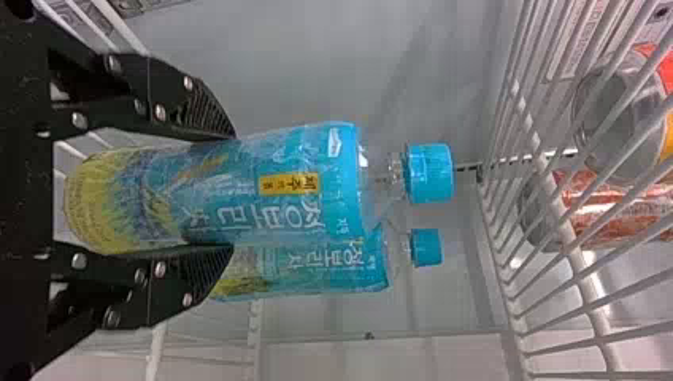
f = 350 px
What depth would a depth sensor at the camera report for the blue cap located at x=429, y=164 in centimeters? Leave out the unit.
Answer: 17.7
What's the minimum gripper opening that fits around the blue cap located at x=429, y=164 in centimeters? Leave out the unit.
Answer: 2.4
